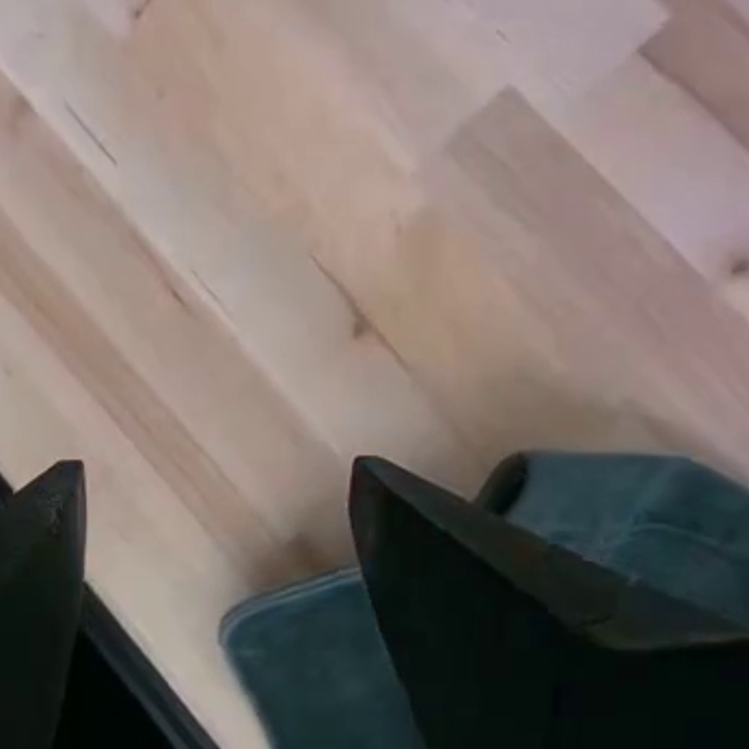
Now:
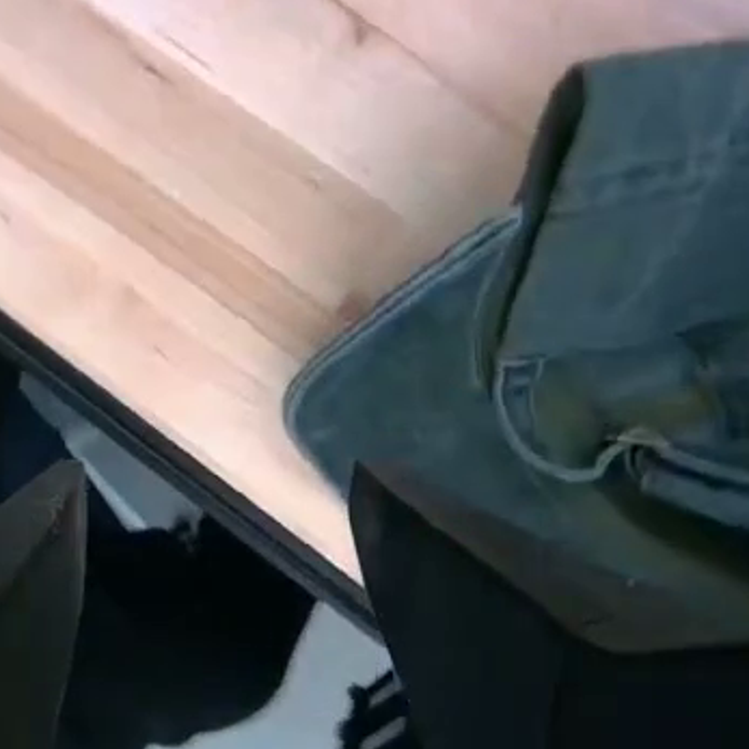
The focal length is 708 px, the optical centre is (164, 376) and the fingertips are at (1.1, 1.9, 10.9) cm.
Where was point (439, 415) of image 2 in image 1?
[357, 666]
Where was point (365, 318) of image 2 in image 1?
[312, 578]
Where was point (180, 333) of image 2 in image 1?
[140, 518]
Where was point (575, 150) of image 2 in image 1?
[516, 506]
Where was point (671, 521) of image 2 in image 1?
out of view
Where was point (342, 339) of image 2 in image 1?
[287, 587]
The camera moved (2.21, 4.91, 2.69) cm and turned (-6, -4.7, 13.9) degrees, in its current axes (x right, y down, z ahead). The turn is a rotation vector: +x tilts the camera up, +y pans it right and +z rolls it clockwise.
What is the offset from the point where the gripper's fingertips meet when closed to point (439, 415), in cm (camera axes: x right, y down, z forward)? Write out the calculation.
Same point in image 1: (357, 666)
Lens distortion: small
Corrected for the turn = (357, 666) rotated by (6, 4.7, -13.9) degrees = (469, 530)
Shift in y = 530 − 415 = 115 px
Pixels from centre = 530 − 376 = 154 px
Depth = (focal length × move down − pixels from centre × move ahead) / shift = (708 × 4.91 − 154 × 2.69) / 115 = (3476.28 − 414.26) / 115 = 3062.02 / 115 = 26.6 cm
Right of the camera = (x − centre x) × depth / focal length = (439 − 164) × 26.6 / 708 = 10.3 cm
Down from the camera = (y − centre y) × depth / focal length = (415 − 376) × 26.6 / 708 = 1.5 cm
From the fingertips = (right, down, depth) − fingertips = (10.3, 1.5, 26.6) − (1.1, 1.9, 10.9) = (9.2, -0.4, 15.7) cm
Between the fingers? no
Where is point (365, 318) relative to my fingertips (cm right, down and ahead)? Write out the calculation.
Same point in image 1: (312, 578)
Lens distortion: small
Corrected for the turn = (312, 578) rotated by (6, 4.7, -13.9) degrees = (405, 456)
Shift in y = 456 − 318 = 138 px
Pixels from centre = 456 − 376 = 80 px
Depth = (focal length × move down − pixels from centre × move ahead) / shift = (708 × 4.91 − 80 × 2.69) / 138 = (3476.28 − 215.2) / 138 = 3261.08 / 138 = 23.6 cm
Right of the camera = (x − centre x) × depth / focal length = (365 − 164) × 23.6 / 708 = 6.7 cm
Down from the camera = (y − centre y) × depth / focal length = (318 − 376) × 23.6 / 708 = -1.9 cm
From the fingertips = (right, down, depth) − fingertips = (6.7, -1.9, 23.6) − (1.1, 1.9, 10.9) = (5.6, -3.8, 12.7) cm
Between the fingers? no
